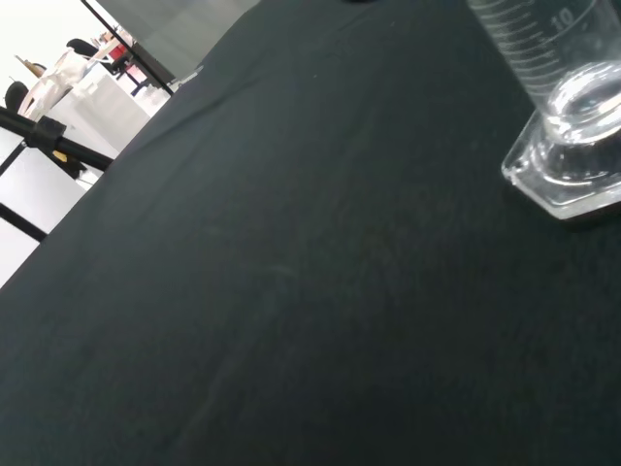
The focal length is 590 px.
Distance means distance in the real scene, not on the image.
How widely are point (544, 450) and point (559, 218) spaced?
0.067 meters

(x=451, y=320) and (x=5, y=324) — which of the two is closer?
(x=451, y=320)

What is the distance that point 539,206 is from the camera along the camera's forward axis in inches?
6.75

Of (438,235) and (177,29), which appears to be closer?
(438,235)

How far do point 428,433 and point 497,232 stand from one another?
0.065 meters

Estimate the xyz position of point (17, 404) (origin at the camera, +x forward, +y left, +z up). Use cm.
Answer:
(33.9, 16.7, -9.7)

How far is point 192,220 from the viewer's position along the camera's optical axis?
36.7cm

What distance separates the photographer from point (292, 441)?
0.558 ft

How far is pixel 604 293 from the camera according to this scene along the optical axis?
137mm

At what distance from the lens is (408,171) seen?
23.6 centimetres

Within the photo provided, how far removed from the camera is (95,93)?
2.411 meters

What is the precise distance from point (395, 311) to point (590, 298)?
0.058 meters

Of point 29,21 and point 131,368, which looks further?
point 29,21

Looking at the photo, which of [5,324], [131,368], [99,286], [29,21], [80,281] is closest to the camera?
[131,368]

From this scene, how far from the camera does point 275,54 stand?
1.803 ft

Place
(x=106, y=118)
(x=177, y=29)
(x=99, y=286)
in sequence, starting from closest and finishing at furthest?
(x=99, y=286) → (x=177, y=29) → (x=106, y=118)

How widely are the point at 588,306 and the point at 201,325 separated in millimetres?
167

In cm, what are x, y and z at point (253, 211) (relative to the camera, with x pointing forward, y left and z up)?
(31.2, 3.1, 1.2)

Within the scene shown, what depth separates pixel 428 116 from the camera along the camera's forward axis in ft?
0.848

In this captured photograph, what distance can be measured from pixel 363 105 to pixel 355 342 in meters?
0.170

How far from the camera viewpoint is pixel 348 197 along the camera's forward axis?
0.831ft

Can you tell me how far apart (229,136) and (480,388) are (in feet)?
1.137

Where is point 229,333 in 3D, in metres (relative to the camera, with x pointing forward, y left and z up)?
(0.237, 0.034, -0.040)
